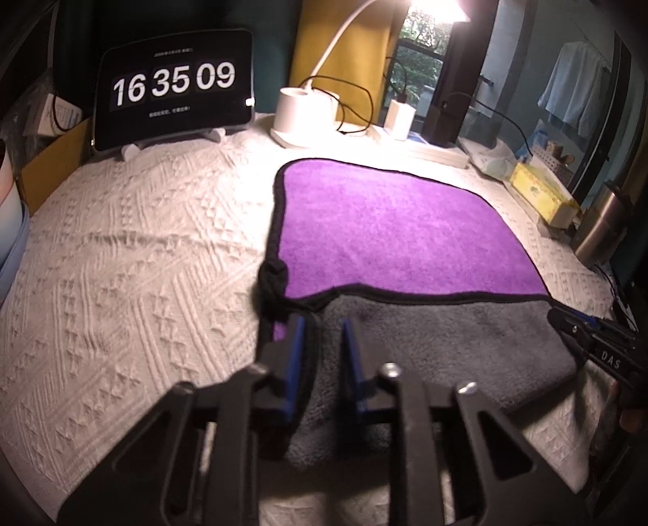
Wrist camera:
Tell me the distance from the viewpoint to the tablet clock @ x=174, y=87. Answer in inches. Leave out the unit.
9.5
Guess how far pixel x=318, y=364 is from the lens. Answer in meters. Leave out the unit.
0.113
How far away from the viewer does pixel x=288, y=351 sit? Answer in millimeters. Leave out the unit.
88
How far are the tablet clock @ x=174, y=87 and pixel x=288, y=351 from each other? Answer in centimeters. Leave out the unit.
37.4
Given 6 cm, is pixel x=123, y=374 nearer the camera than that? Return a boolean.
false
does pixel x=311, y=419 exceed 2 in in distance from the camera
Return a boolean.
true
